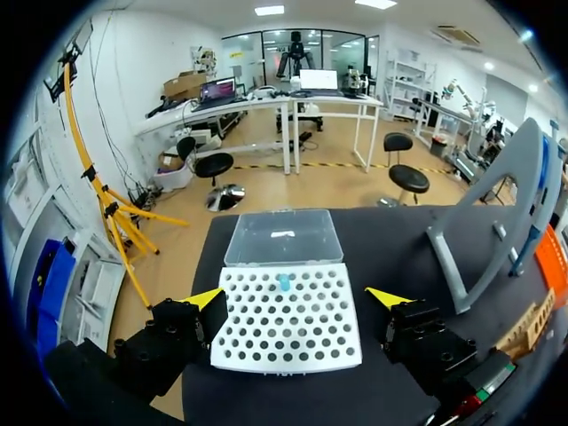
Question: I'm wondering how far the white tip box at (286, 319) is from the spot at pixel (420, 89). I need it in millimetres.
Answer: 5115 mm

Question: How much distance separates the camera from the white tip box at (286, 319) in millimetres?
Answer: 150 mm

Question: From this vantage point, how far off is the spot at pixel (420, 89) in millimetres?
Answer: 2814 mm

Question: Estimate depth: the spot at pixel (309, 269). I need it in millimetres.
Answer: 185 mm

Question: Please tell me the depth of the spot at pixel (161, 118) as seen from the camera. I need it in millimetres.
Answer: 1187 mm

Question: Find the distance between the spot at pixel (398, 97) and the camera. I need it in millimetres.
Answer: 3041 mm

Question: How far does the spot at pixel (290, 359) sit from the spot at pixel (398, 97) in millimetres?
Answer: 4733 mm

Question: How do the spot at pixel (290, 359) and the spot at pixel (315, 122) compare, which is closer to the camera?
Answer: the spot at pixel (290, 359)

